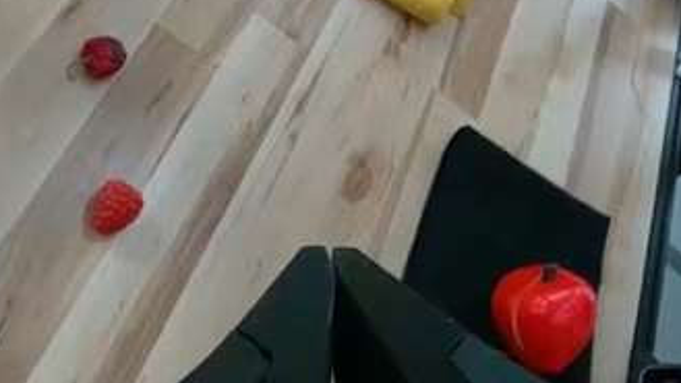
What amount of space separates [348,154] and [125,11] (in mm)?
158

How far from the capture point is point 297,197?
1.286 ft

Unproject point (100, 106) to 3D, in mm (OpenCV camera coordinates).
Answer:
(-127, -45, 342)

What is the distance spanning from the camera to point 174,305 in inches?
13.23

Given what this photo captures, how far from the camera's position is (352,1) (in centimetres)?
45.9

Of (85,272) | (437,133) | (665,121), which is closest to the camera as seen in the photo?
(85,272)

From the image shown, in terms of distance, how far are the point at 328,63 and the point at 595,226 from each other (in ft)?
0.734

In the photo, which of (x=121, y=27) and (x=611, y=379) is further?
(x=611, y=379)

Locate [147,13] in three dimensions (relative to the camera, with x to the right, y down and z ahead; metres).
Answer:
(-0.110, -0.102, 0.372)

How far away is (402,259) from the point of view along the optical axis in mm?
421

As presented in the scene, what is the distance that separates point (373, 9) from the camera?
0.467 metres

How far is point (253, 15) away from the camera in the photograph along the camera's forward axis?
41.1cm

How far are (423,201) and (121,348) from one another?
8.42 inches

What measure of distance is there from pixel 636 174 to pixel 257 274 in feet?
1.187

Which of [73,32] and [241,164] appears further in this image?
[241,164]

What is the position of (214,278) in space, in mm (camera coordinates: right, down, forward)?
(-67, 46, 352)

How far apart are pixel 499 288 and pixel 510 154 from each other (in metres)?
0.098

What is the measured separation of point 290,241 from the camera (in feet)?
1.253

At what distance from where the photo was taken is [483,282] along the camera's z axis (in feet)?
1.431

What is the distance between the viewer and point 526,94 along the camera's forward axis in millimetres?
529

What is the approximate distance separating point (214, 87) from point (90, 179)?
0.093 metres

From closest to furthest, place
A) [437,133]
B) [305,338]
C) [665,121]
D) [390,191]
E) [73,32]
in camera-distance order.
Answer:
[305,338] < [73,32] < [390,191] < [437,133] < [665,121]

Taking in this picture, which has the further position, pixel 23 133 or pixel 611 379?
pixel 611 379
